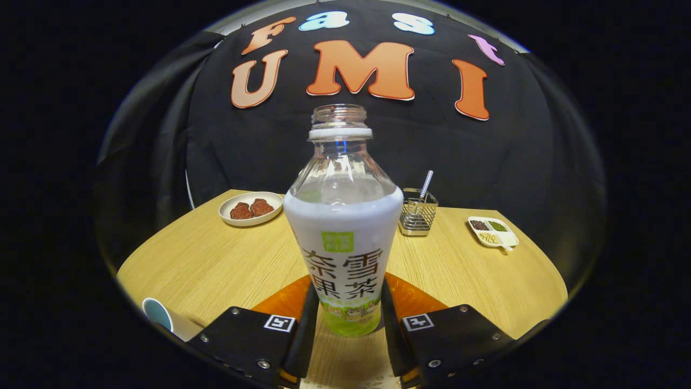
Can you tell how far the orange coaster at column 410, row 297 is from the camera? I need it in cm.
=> 9.9 cm from the camera.
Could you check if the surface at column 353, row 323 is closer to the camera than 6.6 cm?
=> No
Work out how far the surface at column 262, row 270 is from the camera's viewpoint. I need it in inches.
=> 10.8 in.
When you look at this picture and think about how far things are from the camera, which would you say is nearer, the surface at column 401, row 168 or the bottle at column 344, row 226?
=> The closer one is the bottle at column 344, row 226.
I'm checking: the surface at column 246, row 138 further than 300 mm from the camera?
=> Yes
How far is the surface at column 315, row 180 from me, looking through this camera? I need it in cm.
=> Around 7.7 cm.
